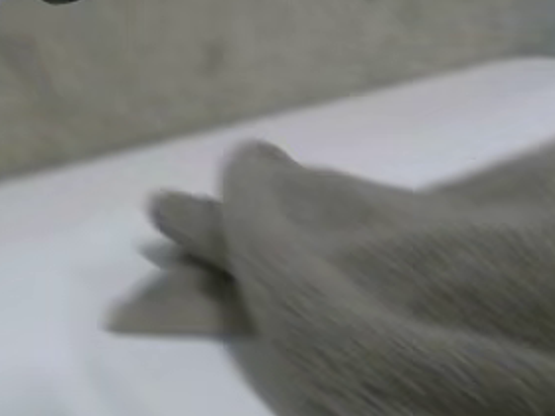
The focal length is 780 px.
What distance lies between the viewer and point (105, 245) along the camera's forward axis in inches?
18.47

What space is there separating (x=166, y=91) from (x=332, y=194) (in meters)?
0.402

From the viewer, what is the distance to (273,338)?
0.290 metres

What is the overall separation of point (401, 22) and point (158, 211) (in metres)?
0.529

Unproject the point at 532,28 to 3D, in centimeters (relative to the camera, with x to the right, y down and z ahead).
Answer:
(32.6, -23.1, 98.4)

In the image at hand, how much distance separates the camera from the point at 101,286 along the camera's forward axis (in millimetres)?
409

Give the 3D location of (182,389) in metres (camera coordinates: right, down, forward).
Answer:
(-0.038, 0.072, 0.311)

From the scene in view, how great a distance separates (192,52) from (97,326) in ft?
1.356

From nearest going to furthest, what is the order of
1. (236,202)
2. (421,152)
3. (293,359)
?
(293,359) < (236,202) < (421,152)

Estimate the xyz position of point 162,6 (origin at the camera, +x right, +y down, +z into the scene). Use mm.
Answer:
(-104, -183, 701)

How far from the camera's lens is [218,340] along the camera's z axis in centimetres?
33.9

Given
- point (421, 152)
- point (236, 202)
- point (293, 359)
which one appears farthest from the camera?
point (421, 152)

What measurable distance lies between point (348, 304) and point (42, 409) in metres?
0.133

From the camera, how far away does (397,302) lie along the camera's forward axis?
284 millimetres

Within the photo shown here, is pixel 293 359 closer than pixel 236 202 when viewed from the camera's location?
Yes

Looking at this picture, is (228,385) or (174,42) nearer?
(228,385)

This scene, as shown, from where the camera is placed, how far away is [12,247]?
1.659 feet

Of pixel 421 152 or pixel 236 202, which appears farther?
pixel 421 152

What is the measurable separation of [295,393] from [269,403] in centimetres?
1.1

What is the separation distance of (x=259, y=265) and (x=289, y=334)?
0.035m

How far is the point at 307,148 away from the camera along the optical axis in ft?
2.296

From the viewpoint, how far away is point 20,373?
341 millimetres

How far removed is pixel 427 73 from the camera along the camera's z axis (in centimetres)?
90.1
